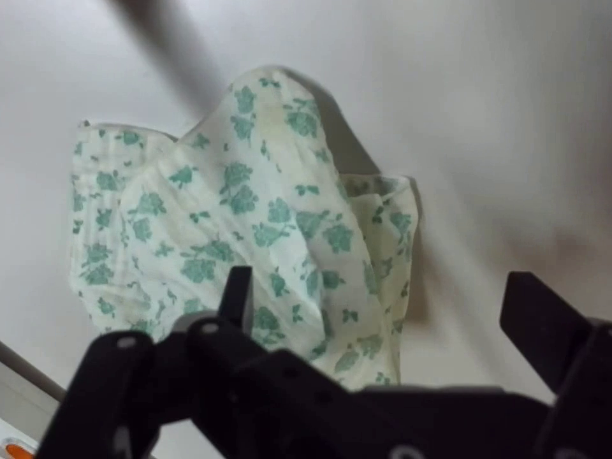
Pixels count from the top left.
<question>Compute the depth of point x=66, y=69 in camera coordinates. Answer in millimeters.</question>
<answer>~228 millimeters</answer>
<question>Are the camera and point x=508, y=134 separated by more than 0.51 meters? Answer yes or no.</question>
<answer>No</answer>
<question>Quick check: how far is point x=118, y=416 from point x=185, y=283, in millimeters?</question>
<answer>~131 millimeters</answer>
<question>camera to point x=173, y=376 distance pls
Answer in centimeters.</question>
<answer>~11.1 centimeters</answer>
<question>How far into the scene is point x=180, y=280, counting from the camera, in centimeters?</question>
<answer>~21.3 centimeters</answer>
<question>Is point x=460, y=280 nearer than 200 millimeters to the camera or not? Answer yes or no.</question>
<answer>No</answer>
